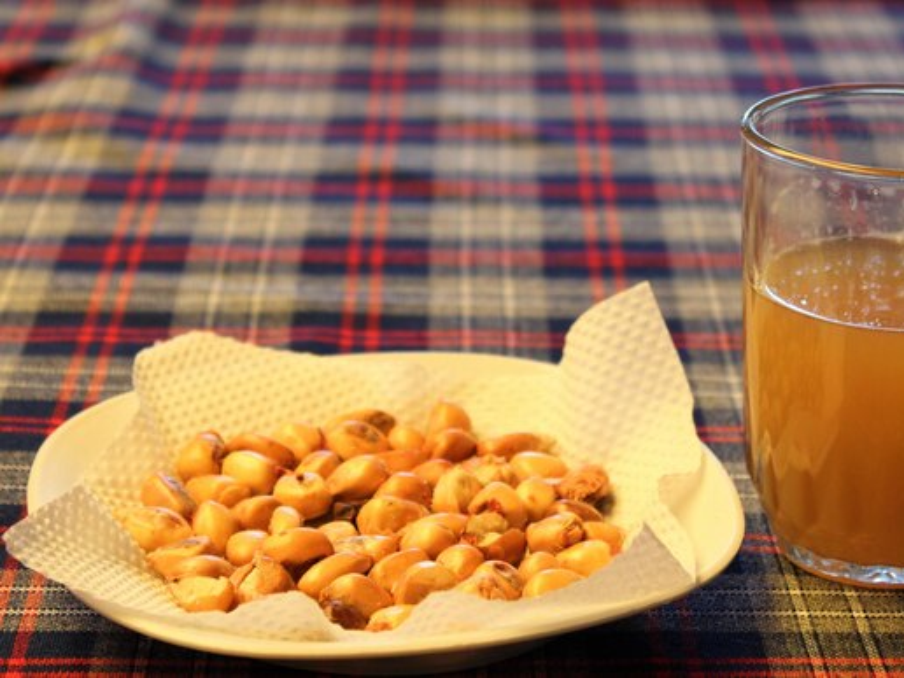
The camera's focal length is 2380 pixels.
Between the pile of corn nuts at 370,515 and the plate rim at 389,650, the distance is 2.3 in.
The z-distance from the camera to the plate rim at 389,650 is 18.6 in.
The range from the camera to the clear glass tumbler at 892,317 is 20.3 in.
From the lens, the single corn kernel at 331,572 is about 19.8 in away.
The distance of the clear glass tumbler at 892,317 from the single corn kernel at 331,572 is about 5.2 in.
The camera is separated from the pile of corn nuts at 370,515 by 20.7 in.
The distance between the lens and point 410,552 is 20.0 in.
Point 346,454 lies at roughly 22.0 in from the camera.
